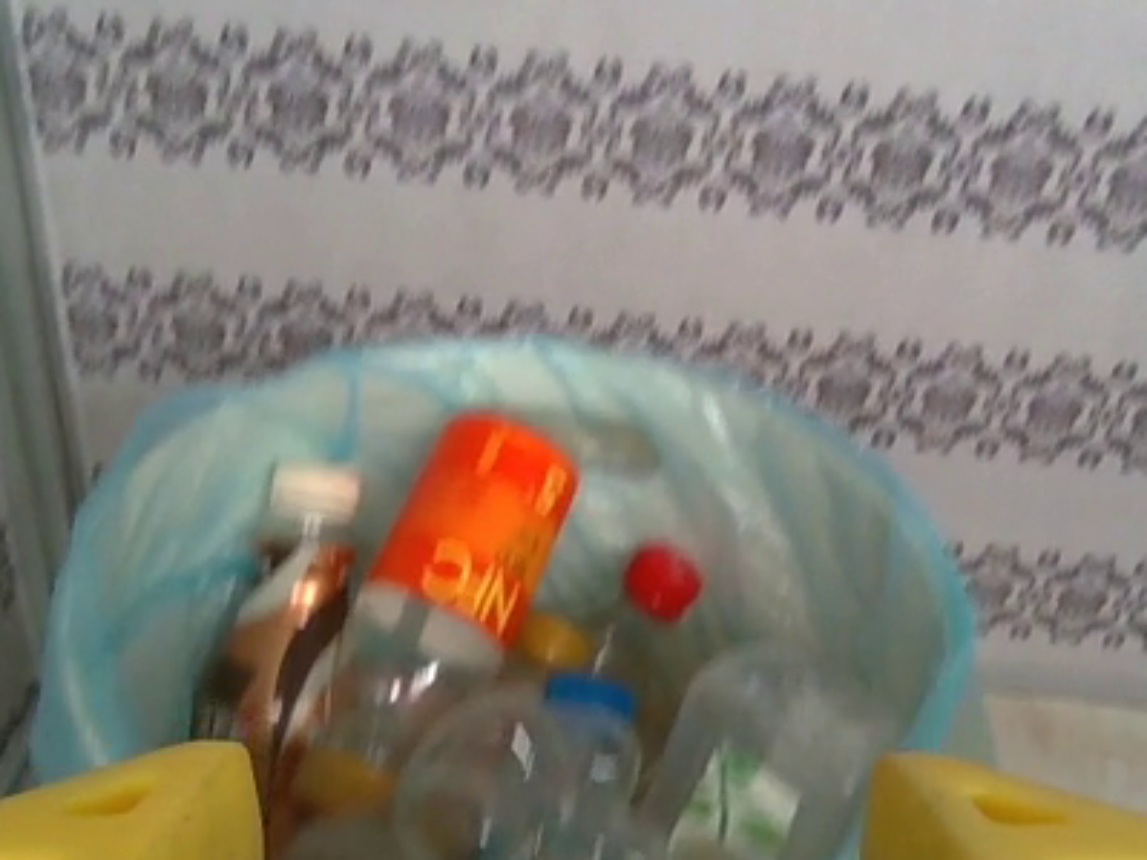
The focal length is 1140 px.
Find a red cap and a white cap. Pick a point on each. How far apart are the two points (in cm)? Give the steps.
Red cap: at (665, 582), depth ~ 45.0 cm
White cap: at (306, 487), depth ~ 41.7 cm
Gap in the image plane ~ 14.1 cm
Depth gap = 45.0 - 41.7 = 3.3 cm
Straight-line distance = sqrt(gap in the image plane**2 + depth gap**2) = sqrt(14.1**2 + 3.3**2) = 14.5 cm
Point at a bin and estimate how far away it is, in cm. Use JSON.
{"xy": [817, 550], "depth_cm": 41.2}
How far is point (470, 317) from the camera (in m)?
0.616
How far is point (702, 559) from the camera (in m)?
0.459
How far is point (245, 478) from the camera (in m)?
0.414
